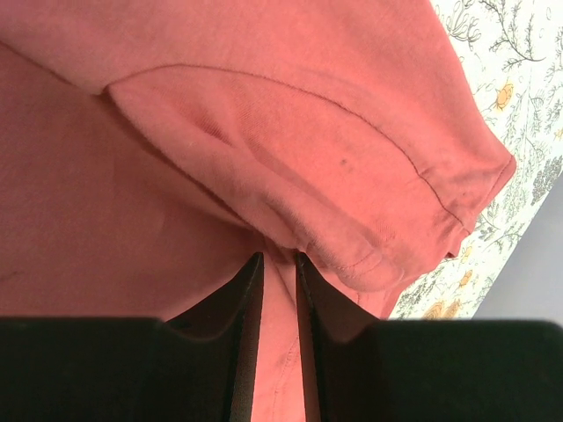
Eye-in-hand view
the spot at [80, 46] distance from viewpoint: 84 mm
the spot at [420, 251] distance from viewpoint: 210 mm
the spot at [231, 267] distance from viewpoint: 149 mm
